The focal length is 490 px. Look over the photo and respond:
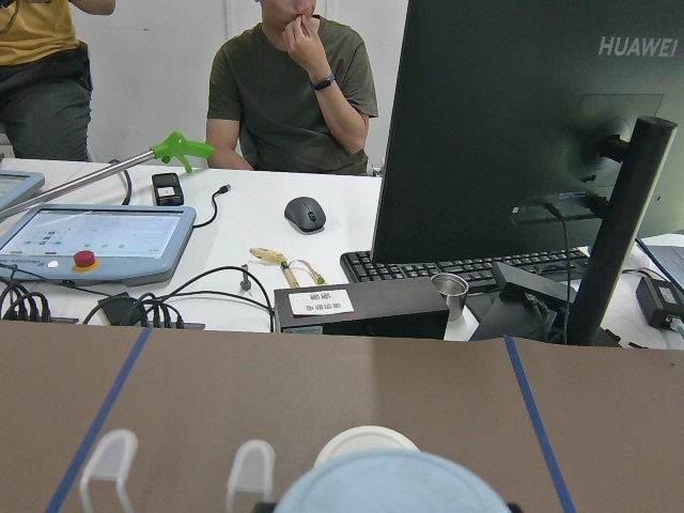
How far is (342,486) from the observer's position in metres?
0.19

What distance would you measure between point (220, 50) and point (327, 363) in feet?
3.85

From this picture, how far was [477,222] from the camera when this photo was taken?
613 millimetres

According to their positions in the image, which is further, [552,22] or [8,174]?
[8,174]

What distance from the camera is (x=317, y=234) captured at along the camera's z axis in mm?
942

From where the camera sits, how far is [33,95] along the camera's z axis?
1357mm

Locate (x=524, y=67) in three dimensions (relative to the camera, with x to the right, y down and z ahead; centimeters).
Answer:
(18.6, -19.2, 50.7)

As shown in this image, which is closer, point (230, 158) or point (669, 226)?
point (669, 226)

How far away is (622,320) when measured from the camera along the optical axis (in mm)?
770

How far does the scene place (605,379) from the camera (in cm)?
51.5

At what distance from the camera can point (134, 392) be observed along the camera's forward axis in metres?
0.47

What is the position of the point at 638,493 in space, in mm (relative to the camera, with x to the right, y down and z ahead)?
(244, 197, 407)

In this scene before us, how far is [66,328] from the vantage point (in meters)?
0.54

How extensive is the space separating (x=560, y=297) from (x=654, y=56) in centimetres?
34.4

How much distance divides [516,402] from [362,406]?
151 mm

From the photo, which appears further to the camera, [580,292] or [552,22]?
[580,292]

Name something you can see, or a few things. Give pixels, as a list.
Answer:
- pale blue cup (390, 486)

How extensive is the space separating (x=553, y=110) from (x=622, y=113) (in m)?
0.10
